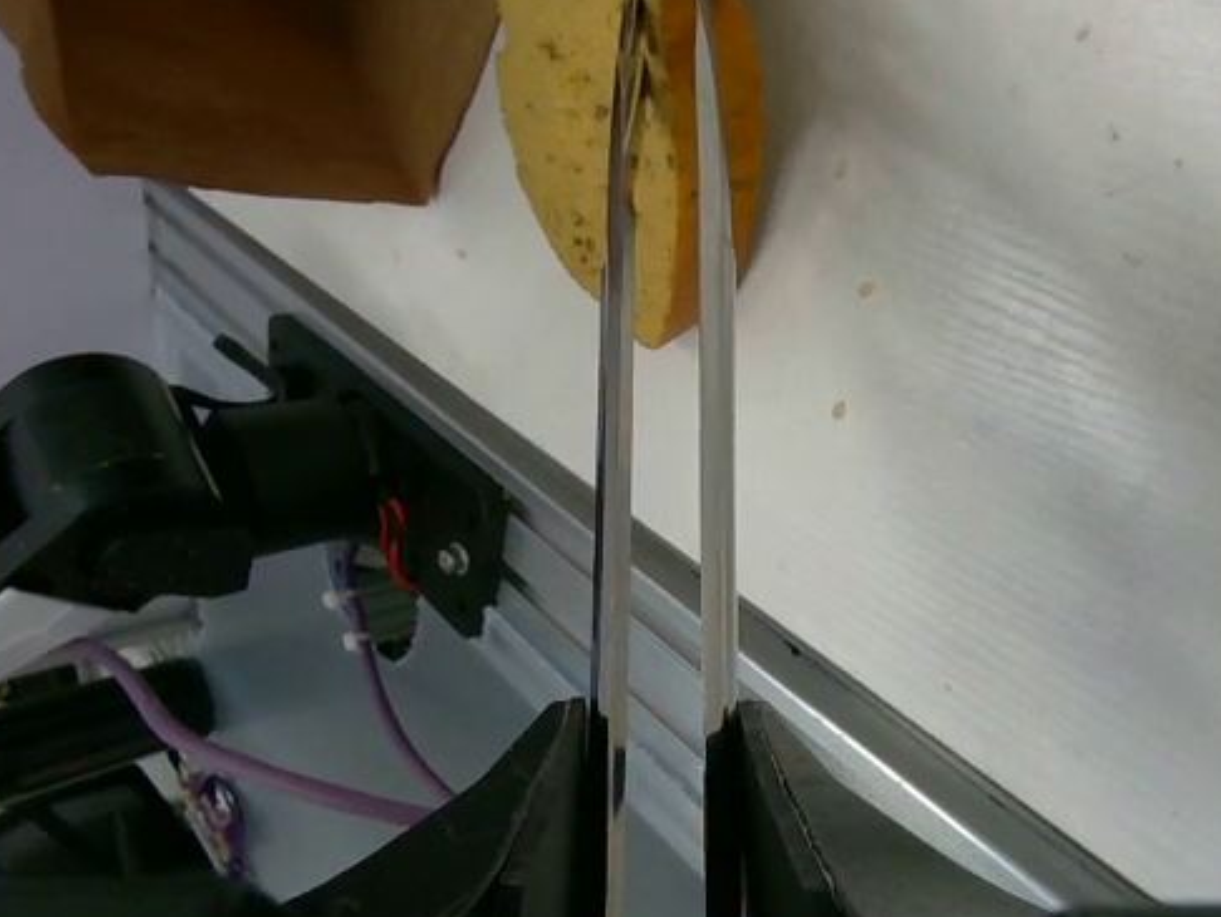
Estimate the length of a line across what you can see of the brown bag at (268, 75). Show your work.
Actual span ≈ 13.3 cm
Opposite edges: (23, 75), (478, 75)
Span in pixels = 478 − 23 = 455 px
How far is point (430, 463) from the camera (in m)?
0.39
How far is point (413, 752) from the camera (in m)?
0.45
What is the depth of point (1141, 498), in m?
0.20
